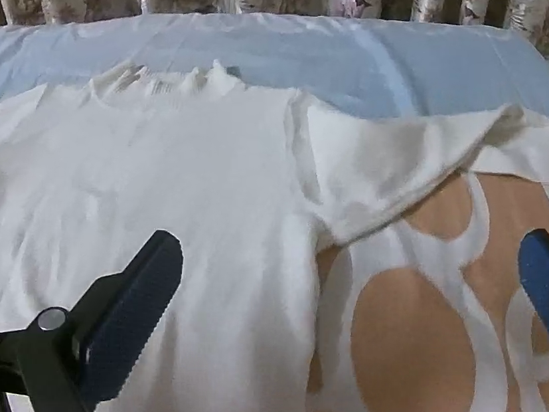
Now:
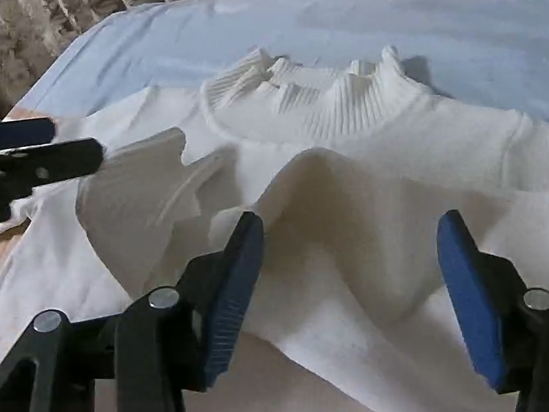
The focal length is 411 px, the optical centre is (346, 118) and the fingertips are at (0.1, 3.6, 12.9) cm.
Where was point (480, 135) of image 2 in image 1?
[274, 101]
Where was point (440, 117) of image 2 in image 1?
[250, 94]
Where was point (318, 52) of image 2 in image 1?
[168, 63]
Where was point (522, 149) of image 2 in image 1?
[297, 105]
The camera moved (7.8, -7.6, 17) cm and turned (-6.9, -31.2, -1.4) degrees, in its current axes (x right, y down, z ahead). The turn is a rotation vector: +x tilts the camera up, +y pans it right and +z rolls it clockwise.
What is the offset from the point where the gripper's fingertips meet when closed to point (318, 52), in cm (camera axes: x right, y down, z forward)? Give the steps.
In image 1: (168, 63)
Lens distortion: too large to triangulate
Depth ≈ 33.5 cm
Right of the camera = (x − centre x) × depth ÷ focal length = (318 − 346) × 33.5 ÷ 411 = -2.3 cm
Down from the camera = (y − centre y) × depth ÷ focal length = (52 − 118) × 33.5 ÷ 411 = -5.4 cm
From the fingertips = (right, down, depth) − fingertips = (-2.3, -5.4, 33.5) − (0.1, 3.6, 12.9) = (-2.4, -9.0, 20.6) cm
Would closing now pinch that exact spot? no
